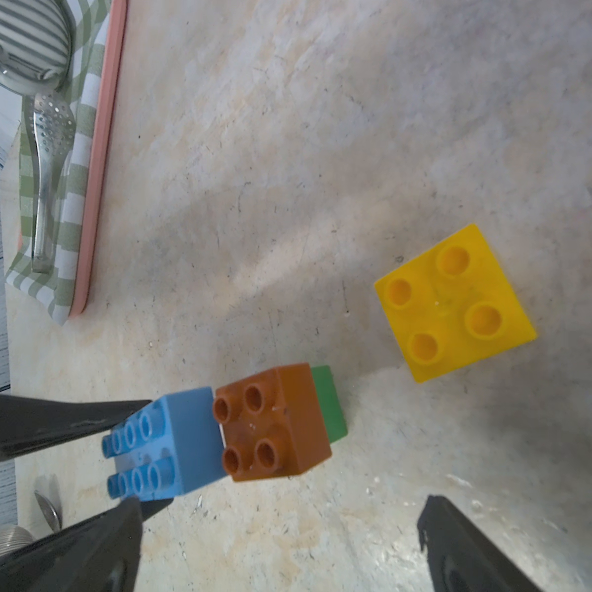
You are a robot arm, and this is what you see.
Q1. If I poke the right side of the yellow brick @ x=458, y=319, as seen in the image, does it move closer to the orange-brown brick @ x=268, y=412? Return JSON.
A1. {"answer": "yes"}

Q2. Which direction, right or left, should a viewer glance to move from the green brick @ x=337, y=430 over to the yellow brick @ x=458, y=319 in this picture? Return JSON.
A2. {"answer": "right"}

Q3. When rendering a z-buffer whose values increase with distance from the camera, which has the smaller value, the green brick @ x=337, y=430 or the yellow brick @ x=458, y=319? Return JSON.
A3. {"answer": "the yellow brick"}

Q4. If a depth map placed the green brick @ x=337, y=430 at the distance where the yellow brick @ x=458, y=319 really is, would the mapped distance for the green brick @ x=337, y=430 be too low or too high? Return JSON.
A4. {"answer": "too low"}

